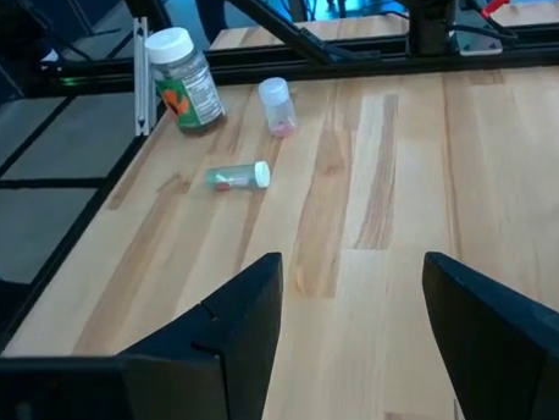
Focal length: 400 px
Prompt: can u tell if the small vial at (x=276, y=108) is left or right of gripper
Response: left

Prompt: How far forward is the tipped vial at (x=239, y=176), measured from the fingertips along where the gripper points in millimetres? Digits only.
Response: 298

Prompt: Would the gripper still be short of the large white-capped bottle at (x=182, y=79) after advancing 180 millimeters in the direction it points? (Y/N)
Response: Y

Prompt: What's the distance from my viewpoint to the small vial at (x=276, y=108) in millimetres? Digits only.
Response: 440

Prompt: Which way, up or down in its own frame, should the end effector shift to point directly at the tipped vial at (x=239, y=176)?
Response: down

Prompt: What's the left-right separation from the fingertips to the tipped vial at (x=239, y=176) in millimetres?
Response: 99 left

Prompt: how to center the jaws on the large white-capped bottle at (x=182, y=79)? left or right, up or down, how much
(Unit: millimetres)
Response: 169 left, then 31 up

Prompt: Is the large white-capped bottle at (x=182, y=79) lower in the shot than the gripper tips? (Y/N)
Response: N

